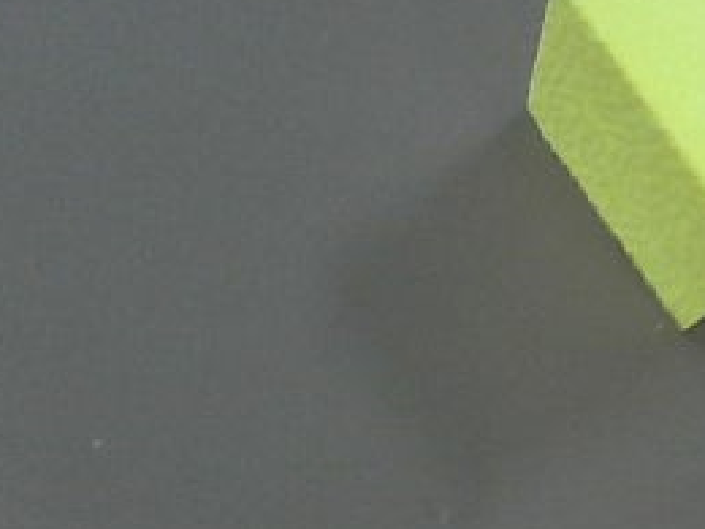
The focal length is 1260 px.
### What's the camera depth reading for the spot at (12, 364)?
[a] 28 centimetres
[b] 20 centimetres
[a]

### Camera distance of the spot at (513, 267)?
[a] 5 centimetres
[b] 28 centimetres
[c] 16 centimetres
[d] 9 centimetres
[b]

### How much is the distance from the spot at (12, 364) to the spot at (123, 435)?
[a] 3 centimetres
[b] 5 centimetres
[a]

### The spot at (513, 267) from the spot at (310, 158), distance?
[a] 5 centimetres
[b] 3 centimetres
[a]

